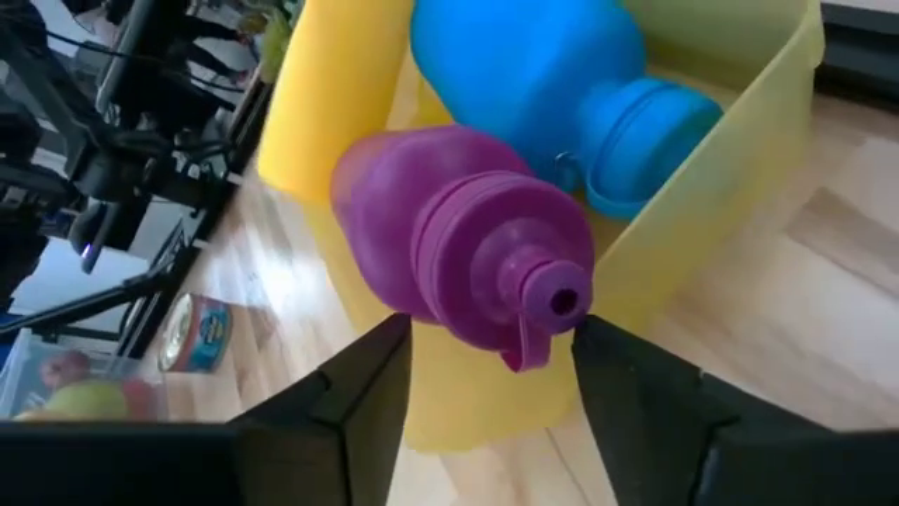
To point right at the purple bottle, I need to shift 0.3 inches to the left and 1.0 inches up.
